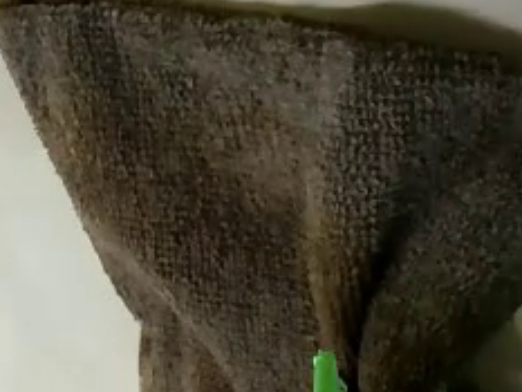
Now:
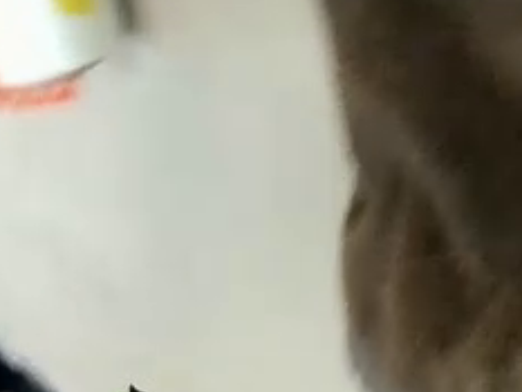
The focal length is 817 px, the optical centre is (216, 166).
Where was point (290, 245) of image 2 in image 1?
[107, 369]
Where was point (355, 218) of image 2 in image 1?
[145, 357]
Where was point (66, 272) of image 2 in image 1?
out of view
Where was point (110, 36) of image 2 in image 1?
out of view
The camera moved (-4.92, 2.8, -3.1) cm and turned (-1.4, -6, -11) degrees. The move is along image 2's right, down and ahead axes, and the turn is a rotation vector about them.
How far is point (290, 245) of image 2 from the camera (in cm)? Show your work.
In image 1: (107, 369)
Lens distortion: too large to triangulate
Estimated depth ≈ 31.2 cm
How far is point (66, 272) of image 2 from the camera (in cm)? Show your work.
In image 1: out of view, so can't triangulate
Estimated depth ≈ 51.6 cm
